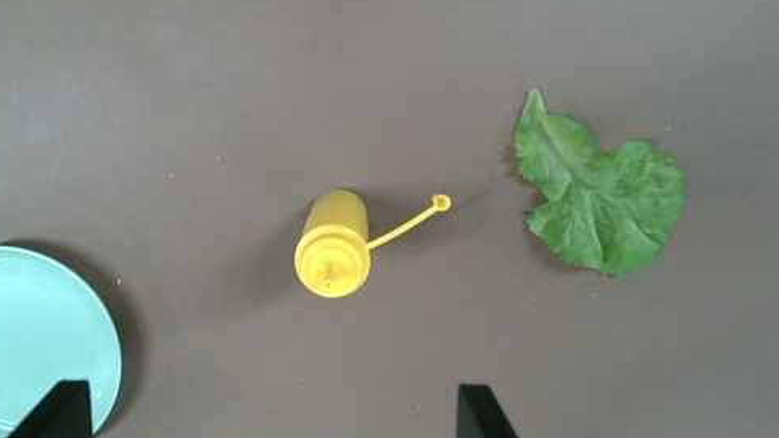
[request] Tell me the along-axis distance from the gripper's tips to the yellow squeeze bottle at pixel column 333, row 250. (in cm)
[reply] 21.4
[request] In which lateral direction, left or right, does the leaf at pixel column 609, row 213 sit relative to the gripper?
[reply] right
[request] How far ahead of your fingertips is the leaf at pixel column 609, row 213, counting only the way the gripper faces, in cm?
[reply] 34.1
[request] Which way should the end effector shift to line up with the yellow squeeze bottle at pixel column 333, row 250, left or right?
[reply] right
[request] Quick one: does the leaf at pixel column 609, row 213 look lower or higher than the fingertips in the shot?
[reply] higher
